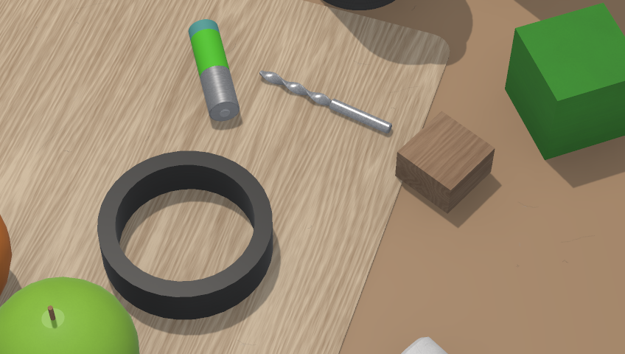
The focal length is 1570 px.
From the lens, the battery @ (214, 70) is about 0.923 metres away.
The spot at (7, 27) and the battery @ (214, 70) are 0.139 metres apart.
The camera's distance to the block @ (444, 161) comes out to 0.880 metres.
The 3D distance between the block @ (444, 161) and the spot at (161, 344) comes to 0.188 metres.
